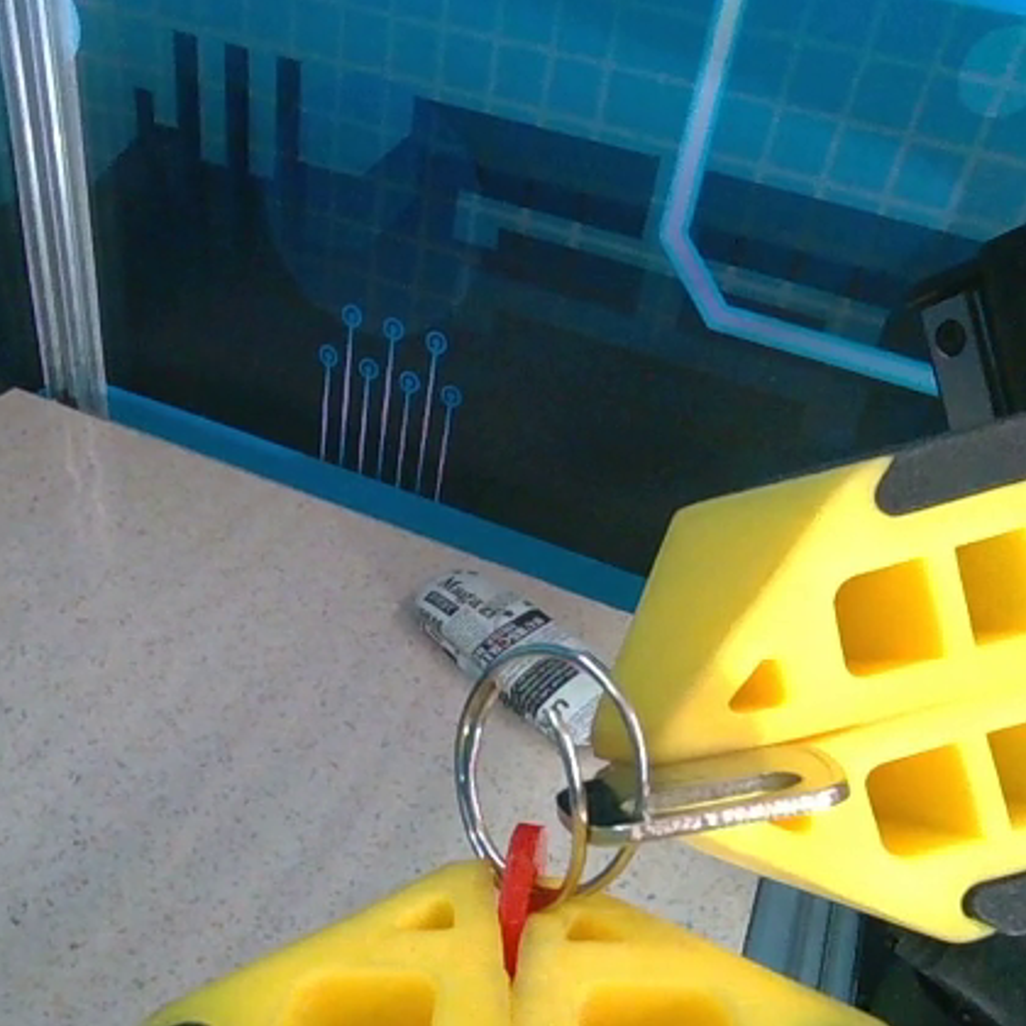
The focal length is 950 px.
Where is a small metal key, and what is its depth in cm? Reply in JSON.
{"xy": [707, 795], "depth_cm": 8.8}
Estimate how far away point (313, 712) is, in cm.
57.6
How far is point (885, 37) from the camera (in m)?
0.515
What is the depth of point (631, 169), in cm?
60.2
